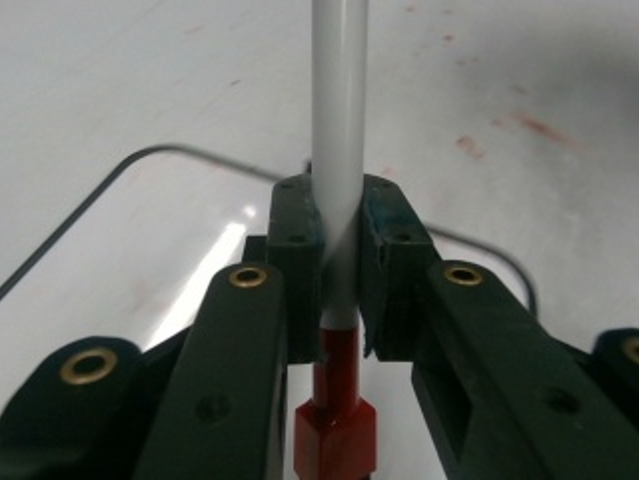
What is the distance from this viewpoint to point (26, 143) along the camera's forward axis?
17.5 centimetres

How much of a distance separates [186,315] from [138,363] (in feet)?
0.254

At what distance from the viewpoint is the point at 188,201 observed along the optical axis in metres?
0.162

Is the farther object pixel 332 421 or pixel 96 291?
pixel 96 291

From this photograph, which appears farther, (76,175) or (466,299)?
(76,175)

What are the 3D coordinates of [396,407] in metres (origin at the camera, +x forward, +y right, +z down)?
(0.123, 0.022, 0.047)

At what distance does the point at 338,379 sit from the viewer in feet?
0.297

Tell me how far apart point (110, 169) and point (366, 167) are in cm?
10.6

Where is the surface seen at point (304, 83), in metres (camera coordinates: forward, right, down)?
(0.224, -0.008, -0.081)

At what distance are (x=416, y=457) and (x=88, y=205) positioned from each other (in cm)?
13.7

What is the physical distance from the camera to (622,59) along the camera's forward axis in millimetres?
279

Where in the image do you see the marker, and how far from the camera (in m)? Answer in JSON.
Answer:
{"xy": [334, 151], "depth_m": 0.075}

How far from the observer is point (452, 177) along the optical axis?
0.626 feet

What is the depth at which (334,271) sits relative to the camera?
9.2cm

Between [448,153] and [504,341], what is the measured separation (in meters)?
0.158

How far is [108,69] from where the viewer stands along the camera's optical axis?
21.4 centimetres

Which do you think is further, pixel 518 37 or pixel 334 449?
pixel 518 37

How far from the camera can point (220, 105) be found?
205 millimetres
